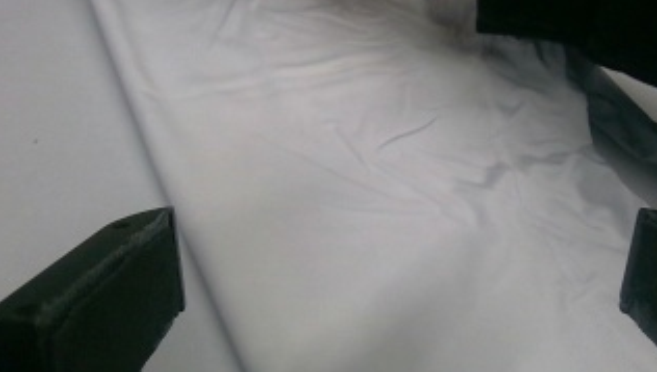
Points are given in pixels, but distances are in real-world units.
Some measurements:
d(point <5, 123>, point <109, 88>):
0.038 metres
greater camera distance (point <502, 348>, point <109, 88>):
point <109, 88>
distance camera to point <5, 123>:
0.170 metres
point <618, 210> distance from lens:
0.208 metres
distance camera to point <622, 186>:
0.215 metres
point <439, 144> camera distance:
0.213 metres
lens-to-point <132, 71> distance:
0.197 metres
